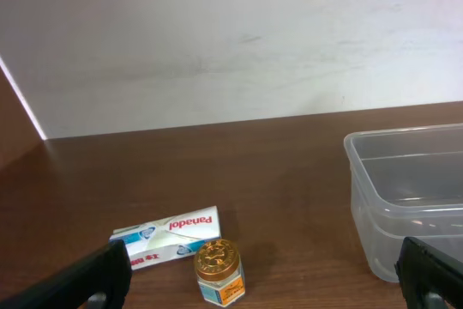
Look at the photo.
Pointing the fingers straight at the small gold-lidded jar calls for a shift of 4 centimetres left and 11 centimetres down.
The box @ [161, 240] is located 24 centimetres from the end effector's fingertips.
The distance from the fingertips to the container @ [446, 178] is 31 centimetres.
Along where the gripper points, the separation between its tips and the small gold-lidded jar is 10 centimetres.
